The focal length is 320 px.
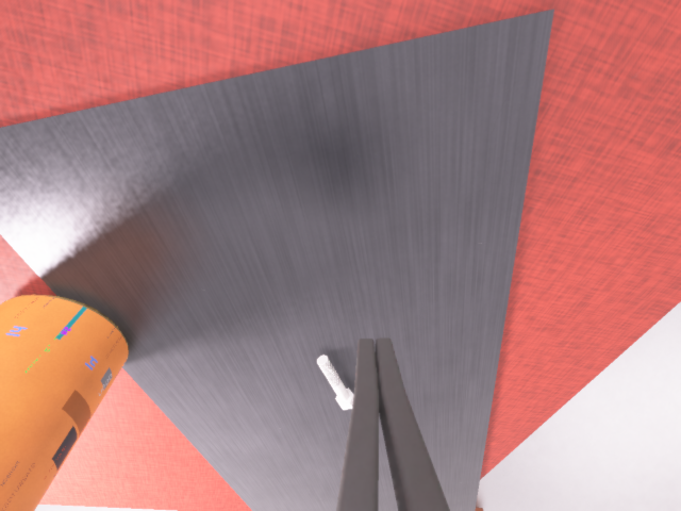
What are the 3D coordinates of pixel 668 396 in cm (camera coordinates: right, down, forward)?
(186.5, 80.1, 182.9)

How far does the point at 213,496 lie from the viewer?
0.359 m

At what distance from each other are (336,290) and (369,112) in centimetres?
10.0

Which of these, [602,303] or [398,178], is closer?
[398,178]

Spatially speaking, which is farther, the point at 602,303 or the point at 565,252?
the point at 602,303

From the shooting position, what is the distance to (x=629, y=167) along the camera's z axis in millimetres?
159

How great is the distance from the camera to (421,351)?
227 millimetres

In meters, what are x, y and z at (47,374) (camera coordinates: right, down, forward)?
(-0.141, 0.057, 0.155)

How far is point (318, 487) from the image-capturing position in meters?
0.348

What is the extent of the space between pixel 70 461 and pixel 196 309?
25.3cm

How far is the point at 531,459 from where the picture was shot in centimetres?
221.4

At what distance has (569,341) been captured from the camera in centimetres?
23.2

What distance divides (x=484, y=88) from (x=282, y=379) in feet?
0.716

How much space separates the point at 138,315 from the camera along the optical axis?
19.8 centimetres

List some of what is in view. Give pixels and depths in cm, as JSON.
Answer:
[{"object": "bolt", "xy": [336, 383], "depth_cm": 22.9}]

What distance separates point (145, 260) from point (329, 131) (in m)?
0.121

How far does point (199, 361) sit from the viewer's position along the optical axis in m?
0.224

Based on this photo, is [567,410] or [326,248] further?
[567,410]
